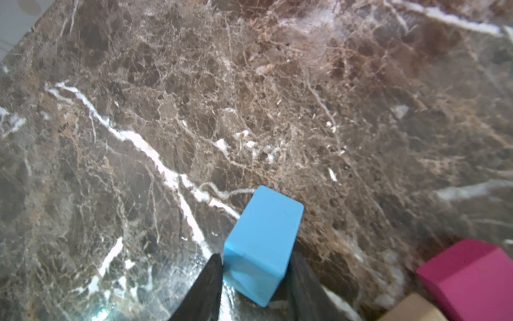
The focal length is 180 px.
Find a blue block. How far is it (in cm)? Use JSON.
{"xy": [259, 244], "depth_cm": 8.3}
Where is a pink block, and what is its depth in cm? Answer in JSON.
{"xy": [467, 278], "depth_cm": 7.2}
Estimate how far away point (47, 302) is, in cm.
12.4
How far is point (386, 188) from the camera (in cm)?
9.6
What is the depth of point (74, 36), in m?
0.16
